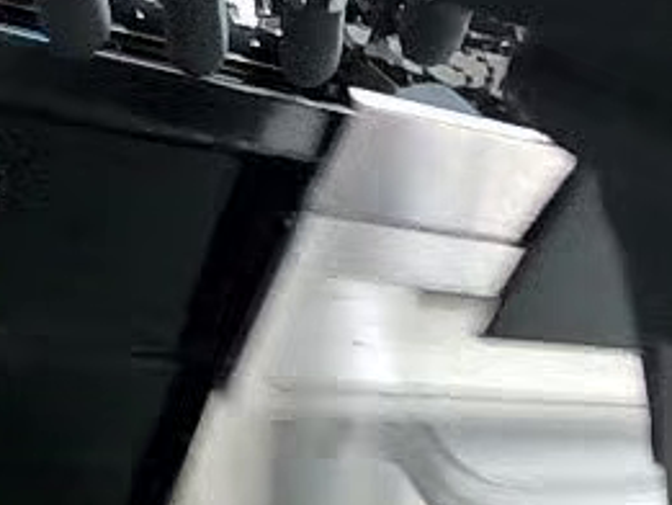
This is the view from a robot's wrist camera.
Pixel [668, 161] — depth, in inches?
Roughly 2.4 in from the viewpoint.
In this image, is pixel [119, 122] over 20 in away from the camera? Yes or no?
no
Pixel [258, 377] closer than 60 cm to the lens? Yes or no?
yes
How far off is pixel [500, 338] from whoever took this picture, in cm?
Estimated at 36.2 cm.
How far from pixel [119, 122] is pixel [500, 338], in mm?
approx 195 mm
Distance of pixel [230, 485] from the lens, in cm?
Roughly 36.4 cm from the viewpoint.
